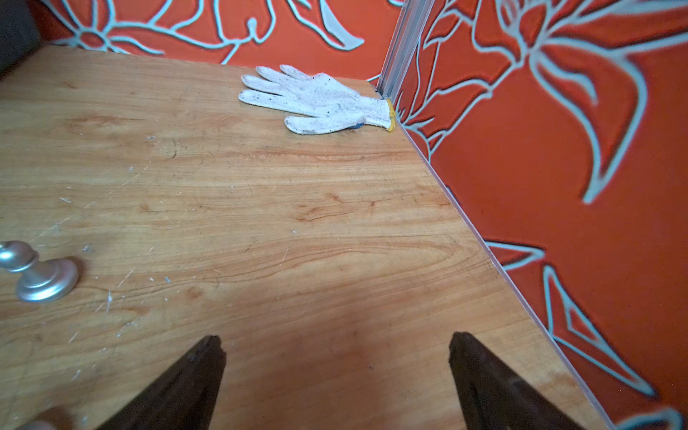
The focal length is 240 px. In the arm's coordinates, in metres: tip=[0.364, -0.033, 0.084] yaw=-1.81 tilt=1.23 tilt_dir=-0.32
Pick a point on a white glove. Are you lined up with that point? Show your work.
White glove: pixel (292, 91)
Where the gripper would land if lowered straight down: (313, 383)
Error right in the image ≈ -0.057 m
Error up in the image ≈ 0.329 m
Image right, in the arm's axes = (cos(yaw), sin(yaw)) = (cos(-1.81), sin(-1.81)) = (-0.237, -0.972)
Image up, in the arm's axes = (-sin(yaw), cos(yaw)) = (0.972, -0.237)
Move = error right * image right + error up * image up = -0.057 * (-0.237, -0.972) + 0.329 * (0.972, -0.237) = (0.333, -0.023) m
Target = tip + move = (0.364, -0.033) + (0.333, -0.023) = (0.697, -0.056) m
Distance to move = sqrt(0.333^2 + (-0.023)^2) = 0.334 m
Lined up (within 0.02 m)? 0.334 >= 0.02, so no
